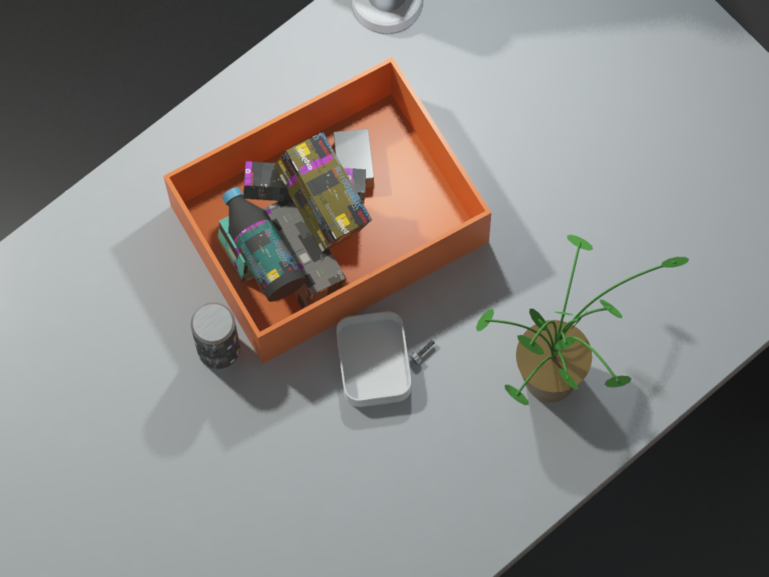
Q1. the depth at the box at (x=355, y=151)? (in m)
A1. 3.69 m

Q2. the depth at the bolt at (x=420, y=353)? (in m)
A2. 3.61 m

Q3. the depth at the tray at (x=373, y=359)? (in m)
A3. 3.61 m

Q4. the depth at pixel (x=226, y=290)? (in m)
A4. 3.58 m

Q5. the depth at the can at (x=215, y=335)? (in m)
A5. 3.50 m

